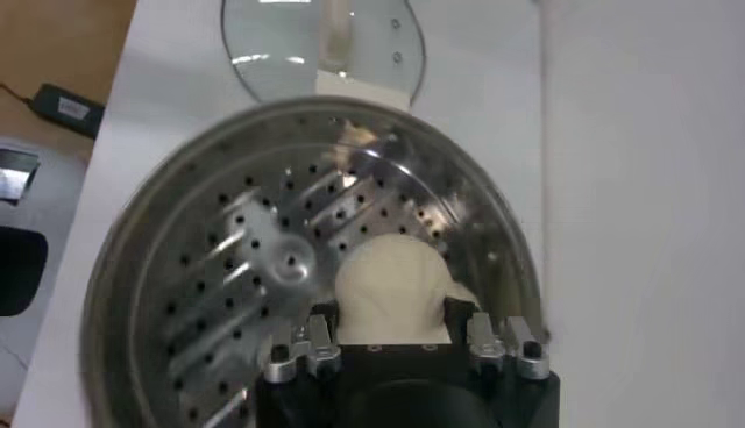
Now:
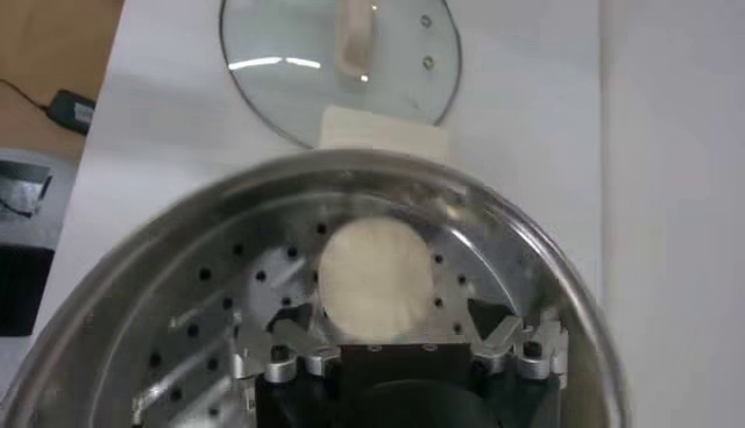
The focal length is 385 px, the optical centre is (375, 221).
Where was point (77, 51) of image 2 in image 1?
[61, 48]
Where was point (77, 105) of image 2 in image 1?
[61, 99]
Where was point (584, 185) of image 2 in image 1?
[528, 163]
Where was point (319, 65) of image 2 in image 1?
[303, 61]
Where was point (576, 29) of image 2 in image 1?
[521, 36]
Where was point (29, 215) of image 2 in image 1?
[15, 202]
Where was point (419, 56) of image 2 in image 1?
[389, 52]
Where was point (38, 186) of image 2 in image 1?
[25, 174]
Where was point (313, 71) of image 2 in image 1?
[298, 65]
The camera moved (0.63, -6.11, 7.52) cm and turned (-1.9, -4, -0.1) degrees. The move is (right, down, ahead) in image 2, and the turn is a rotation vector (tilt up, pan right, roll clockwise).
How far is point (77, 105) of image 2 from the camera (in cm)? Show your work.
In image 1: (61, 99)
Lens distortion: small
With the camera's turn undone = (61, 99) rotated by (1.9, 4, 0.1) degrees = (101, 91)
Parallax in x = 101 − 77 = 24 px
Pixels from centre = 101 − 375 = -274 px
Depth = (focal length × move right − pixels from centre × move ahead) ÷ parallax = (385 × 0.63 − (-274) × 7.52) ÷ 24 = (242.55 − (-2060.48)) ÷ 24 = 2303.03 ÷ 24 = 96.0 cm
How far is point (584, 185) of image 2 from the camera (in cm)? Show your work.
In image 1: (528, 163)
Lens distortion: small
With the camera's turn undone = (528, 163) rotated by (1.9, 4, 0.1) degrees = (561, 148)
Parallax in y = 148 − 185 = -37 px
Pixels from centre = 148 − 221 = -73 px
Depth = (focal length × move down − pixels from centre × move ahead) ÷ parallax = (385 × (-6.11) − (-73) × 7.52) ÷ (-37) = (-2352.35 − (-548.96)) ÷ (-37) = -1803.39 ÷ (-37) = 48.7 cm
